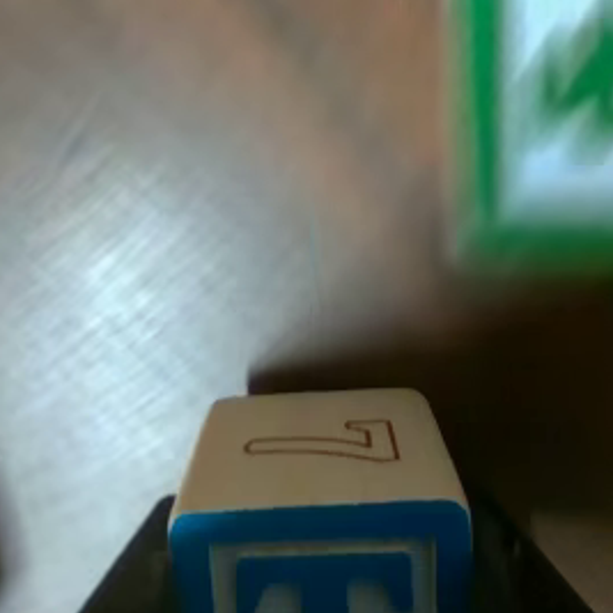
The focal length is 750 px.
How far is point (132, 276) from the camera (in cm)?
10.8
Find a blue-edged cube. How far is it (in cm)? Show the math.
Position in the image: (322, 529)
Endpoints: (171, 544), (469, 544)
Size in pixels = 469 - 171 = 298 px
Actual size ≈ 2.9 cm
Distance from the camera = focal length · actual size / size in pixels = 750 · 2.9 / 298 = 7.3 cm
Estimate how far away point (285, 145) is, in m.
0.098
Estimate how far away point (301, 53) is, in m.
0.095
